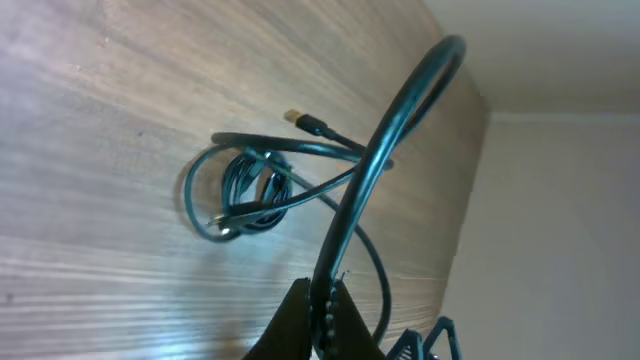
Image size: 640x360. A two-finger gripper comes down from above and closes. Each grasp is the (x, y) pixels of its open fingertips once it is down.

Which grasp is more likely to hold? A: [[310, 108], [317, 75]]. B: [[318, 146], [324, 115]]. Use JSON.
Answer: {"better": "B", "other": "misses"}

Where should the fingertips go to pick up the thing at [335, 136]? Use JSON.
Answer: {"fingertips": [[313, 144], [321, 112]]}

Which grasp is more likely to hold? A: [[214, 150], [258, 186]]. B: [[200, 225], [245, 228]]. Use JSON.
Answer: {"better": "A", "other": "finger_hits_object"}

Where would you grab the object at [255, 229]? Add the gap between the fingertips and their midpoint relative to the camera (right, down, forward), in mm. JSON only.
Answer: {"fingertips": [[260, 180], [290, 125]], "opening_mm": 80, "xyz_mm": [-55, -35, 397]}

